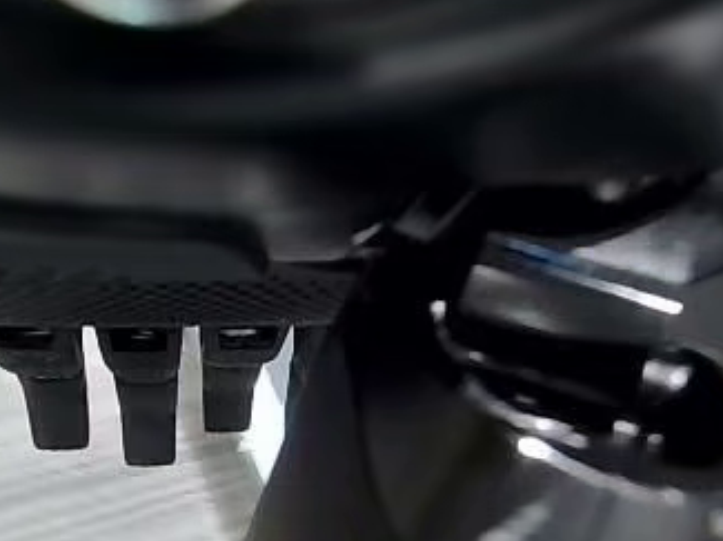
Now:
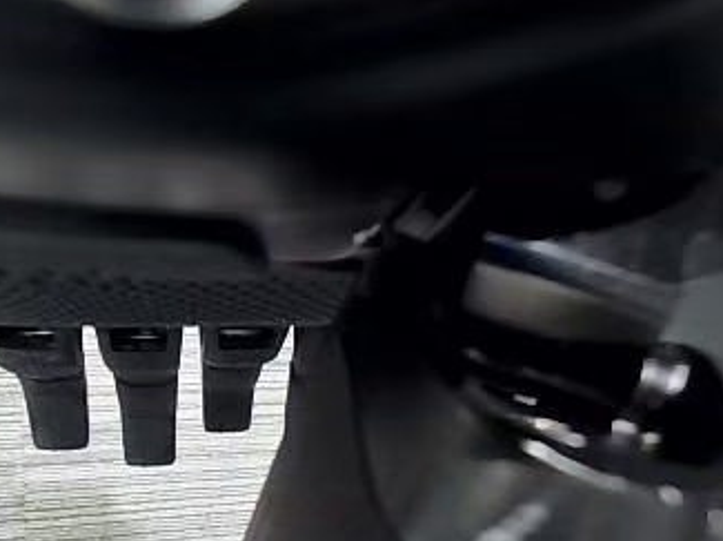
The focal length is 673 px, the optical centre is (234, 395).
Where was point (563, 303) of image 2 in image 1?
on the gripper
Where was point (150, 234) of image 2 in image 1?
on the gripper
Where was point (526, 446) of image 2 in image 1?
moved
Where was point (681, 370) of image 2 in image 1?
on the gripper
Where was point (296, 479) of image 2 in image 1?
on the gripper
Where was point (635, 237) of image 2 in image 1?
on the gripper
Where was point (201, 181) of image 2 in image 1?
on the gripper
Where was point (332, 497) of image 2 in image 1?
on the gripper
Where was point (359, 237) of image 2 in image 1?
on the gripper
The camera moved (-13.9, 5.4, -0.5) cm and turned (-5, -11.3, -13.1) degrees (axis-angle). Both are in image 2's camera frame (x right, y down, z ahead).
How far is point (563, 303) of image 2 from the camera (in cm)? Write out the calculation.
Same point in image 1: it moves with the camera, so can't triangulate
Estimated depth ≈ 5.7 cm
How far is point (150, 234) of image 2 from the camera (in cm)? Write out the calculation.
Same point in image 1: it moves with the camera, so can't triangulate
Estimated depth ≈ 5.9 cm
